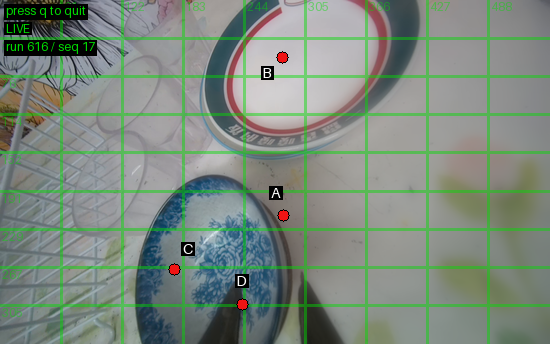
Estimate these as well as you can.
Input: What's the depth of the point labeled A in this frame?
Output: 18.9 cm from the camera.
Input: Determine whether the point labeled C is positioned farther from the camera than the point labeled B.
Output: no
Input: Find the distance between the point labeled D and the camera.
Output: Around 13.5 cm.
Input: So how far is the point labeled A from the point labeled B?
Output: Looks like 16.0 cm.
